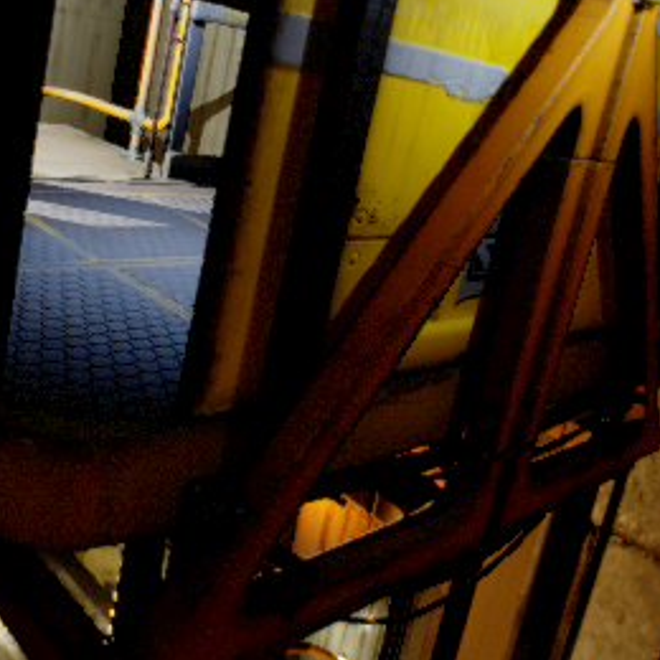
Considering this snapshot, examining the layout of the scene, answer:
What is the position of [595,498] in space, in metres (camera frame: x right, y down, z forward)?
(1.31, 0.80, 4.19)

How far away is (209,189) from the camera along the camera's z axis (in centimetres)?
488

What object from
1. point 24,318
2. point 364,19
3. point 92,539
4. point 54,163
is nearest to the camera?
point 364,19

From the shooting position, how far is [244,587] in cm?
170

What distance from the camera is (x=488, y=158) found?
6.02 feet

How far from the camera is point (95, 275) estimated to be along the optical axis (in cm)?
291

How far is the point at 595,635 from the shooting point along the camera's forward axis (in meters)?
4.35

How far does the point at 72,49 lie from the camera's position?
34.5 feet

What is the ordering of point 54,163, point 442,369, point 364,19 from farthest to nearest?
point 54,163, point 442,369, point 364,19

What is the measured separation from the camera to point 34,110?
2.59 ft

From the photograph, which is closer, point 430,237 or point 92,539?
point 92,539

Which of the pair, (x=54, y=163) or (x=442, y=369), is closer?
(x=442, y=369)

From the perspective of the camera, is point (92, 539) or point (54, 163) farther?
point (54, 163)

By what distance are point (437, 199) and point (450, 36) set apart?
14.4 inches

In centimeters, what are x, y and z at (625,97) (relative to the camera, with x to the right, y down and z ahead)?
(78, -62, 210)

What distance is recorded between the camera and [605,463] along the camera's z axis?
2.97 metres

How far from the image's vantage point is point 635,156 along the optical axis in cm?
230

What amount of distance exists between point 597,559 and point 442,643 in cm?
108

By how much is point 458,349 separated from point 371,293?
22.1 inches

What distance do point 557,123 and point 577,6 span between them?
32cm

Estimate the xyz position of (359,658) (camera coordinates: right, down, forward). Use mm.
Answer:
(296, 3390, 9165)

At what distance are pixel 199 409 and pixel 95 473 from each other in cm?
23

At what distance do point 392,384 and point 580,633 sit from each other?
291cm
